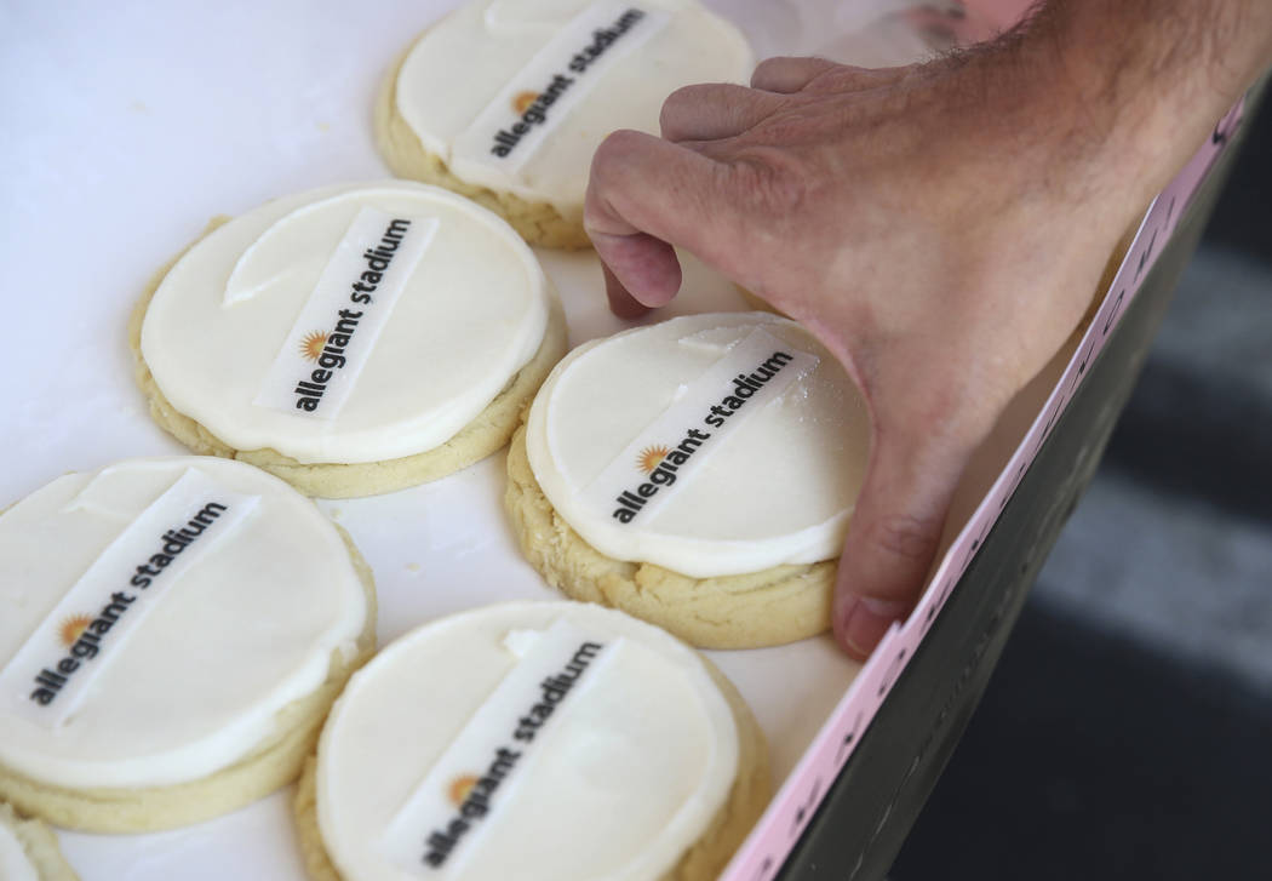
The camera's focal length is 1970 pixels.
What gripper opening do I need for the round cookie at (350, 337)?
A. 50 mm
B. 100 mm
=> B
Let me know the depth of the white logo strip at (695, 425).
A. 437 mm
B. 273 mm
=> A
